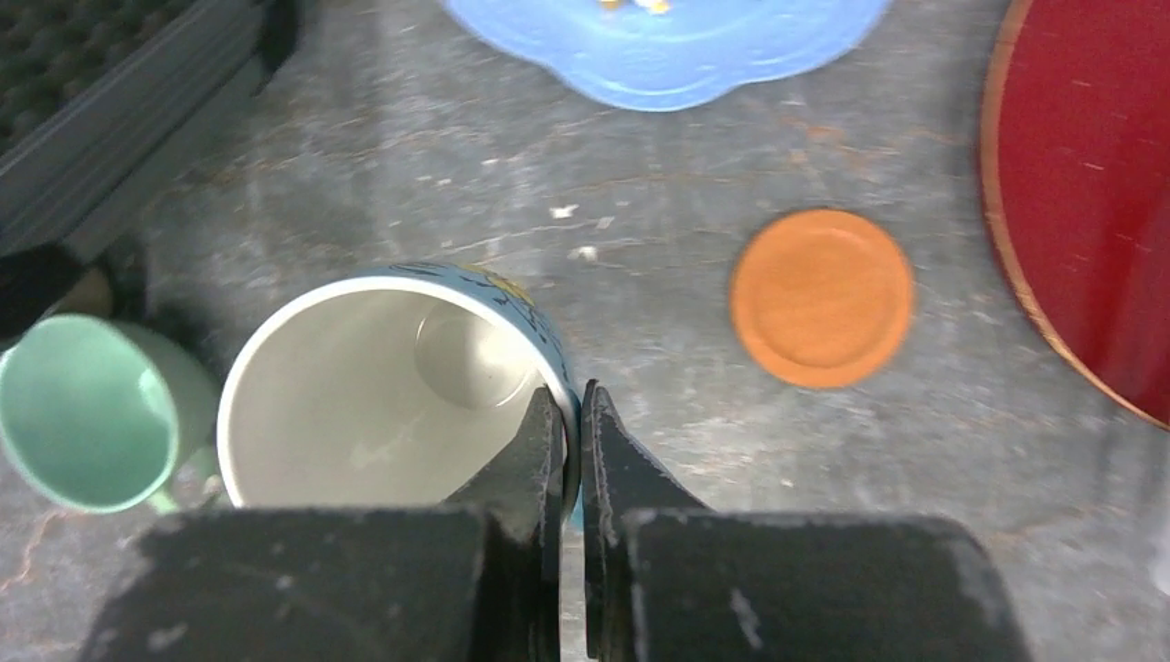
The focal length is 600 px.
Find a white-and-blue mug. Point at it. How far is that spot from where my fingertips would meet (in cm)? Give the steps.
Where the fingertips would meet: pixel (575, 400), depth ≈ 15.0 cm
White-and-blue mug: pixel (388, 373), depth ≈ 18.3 cm
Ahead = object depth − fingertip depth = 18.3 − 15.0 = 3.3 cm
Right of the fingertips ≈ -5.8 cm
Down from the fingertips ≈ -0.4 cm
Total distance = √(ahead² + right² + down²) = √(3.3² + (-5.8)² + (-0.4)²) = 6.7 cm
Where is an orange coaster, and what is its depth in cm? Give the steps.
Position in the image: (823, 279)
Opposite edges: (730, 299), (912, 299)
Apparent span = 912 − 730 = 182 px
True span ≈ 9.0 cm
Depth = focal length × true span ÷ apparent span = 600 × 9.0 ÷ 182 = 29.7 cm
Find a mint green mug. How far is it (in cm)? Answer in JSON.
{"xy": [108, 393], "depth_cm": 31.5}
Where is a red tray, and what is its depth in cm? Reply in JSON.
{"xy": [1074, 152], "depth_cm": 28.7}
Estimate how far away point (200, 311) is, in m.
0.329
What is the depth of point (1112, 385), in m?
0.293
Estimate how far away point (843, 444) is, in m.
0.309
